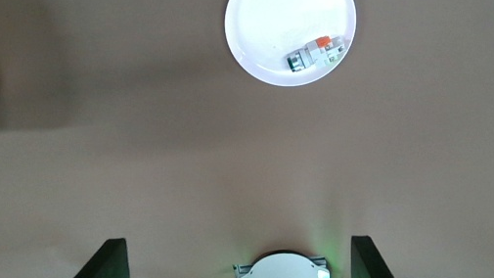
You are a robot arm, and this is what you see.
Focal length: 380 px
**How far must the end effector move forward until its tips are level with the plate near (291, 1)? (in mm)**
about 389 millimetres

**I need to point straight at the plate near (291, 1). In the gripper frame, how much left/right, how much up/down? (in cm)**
5.3 centimetres right and 16.3 centimetres up

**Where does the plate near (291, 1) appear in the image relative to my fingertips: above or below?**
above

